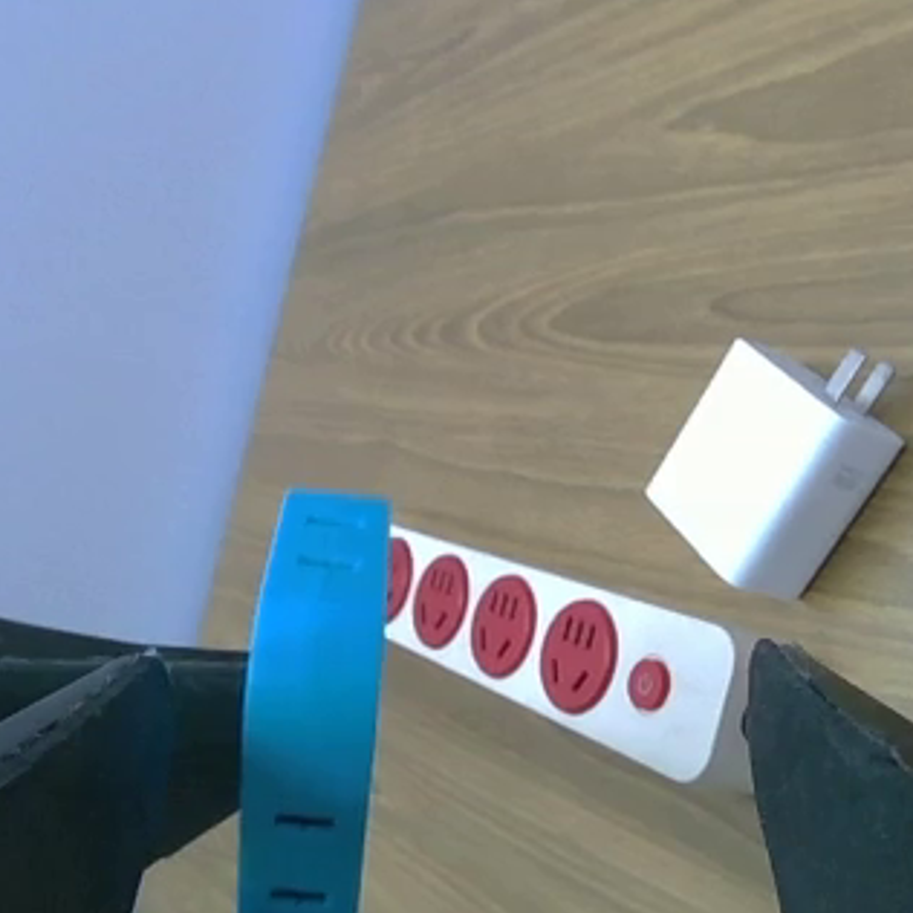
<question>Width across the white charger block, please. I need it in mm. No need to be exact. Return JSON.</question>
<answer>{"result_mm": 57}</answer>
